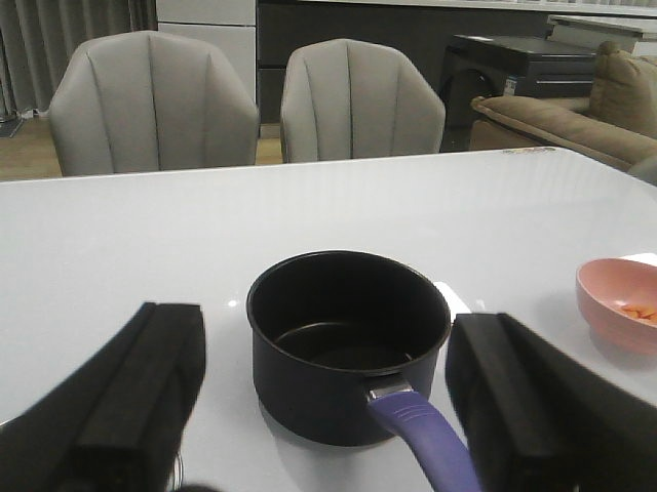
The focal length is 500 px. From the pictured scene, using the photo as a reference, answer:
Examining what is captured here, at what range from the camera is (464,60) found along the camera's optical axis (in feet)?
7.45

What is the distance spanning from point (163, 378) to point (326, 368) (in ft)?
0.90

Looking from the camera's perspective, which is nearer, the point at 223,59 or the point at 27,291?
the point at 27,291

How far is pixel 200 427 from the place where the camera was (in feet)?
1.33

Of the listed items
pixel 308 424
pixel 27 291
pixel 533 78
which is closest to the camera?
pixel 308 424

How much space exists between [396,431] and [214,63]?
1.14 metres

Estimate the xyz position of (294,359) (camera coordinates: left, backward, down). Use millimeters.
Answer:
(25, -360, 95)

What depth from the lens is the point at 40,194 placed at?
2.518ft

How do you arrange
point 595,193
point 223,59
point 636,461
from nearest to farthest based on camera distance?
point 636,461, point 595,193, point 223,59

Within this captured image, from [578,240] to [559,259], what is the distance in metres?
0.08

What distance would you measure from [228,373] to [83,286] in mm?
223

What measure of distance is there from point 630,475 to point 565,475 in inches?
0.50

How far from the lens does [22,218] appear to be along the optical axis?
697mm

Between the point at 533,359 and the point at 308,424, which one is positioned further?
the point at 308,424

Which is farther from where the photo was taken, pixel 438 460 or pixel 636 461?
pixel 438 460

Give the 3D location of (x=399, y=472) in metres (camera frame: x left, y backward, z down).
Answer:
(-0.053, -0.380, 0.184)

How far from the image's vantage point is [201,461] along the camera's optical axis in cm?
38.1

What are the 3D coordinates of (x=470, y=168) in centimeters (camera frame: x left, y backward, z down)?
(-27.7, -99.2, -11.1)

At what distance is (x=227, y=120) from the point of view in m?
1.26

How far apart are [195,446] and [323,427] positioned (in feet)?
0.33

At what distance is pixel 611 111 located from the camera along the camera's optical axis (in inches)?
70.52

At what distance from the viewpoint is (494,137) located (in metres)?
1.84

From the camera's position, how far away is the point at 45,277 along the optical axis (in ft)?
1.90
